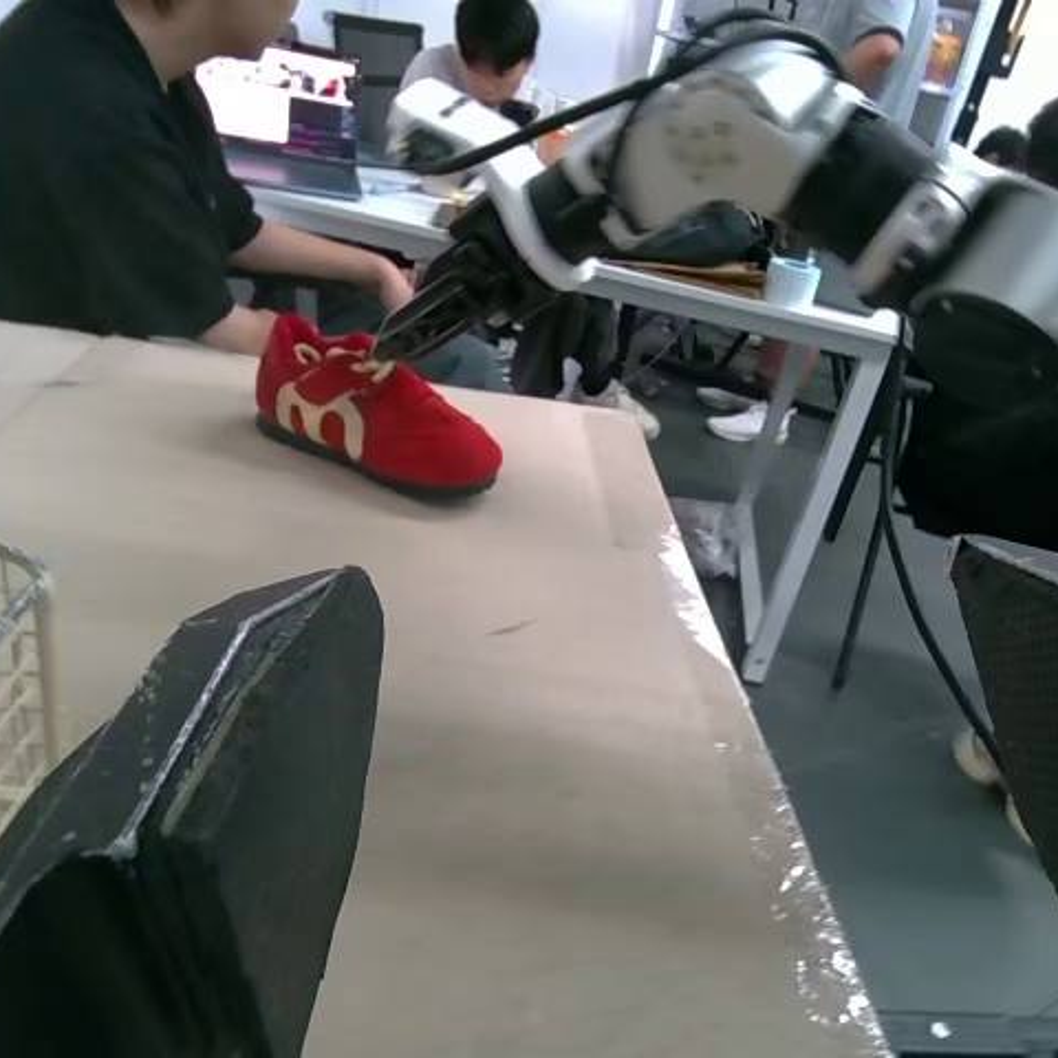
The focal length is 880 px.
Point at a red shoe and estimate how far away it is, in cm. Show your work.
Location: (364, 413)
Endpoints: (260, 362), (502, 462)
Size in the image = sqrt((502 - 260)^2 + (462 - 362)^2) = 262 px
Physical size ≈ 14.7 cm
Depth = focal length * physical size / size in the image = 880 * 14.7 / 262 = 49.4 cm
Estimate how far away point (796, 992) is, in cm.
26.3
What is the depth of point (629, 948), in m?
0.27
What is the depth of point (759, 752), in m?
0.36
